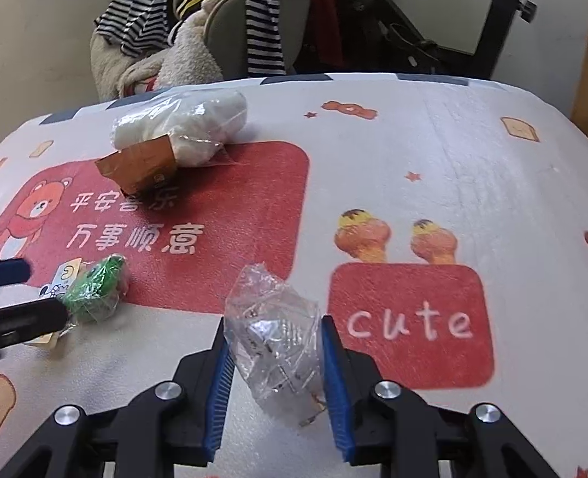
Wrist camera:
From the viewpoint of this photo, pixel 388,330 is 170 mm away.
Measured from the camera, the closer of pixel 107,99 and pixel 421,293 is pixel 421,293.
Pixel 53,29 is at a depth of 693 mm.
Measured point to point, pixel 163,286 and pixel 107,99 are 807 mm apart.
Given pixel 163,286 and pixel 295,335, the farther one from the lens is pixel 163,286.
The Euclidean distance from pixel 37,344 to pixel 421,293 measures 247 mm.
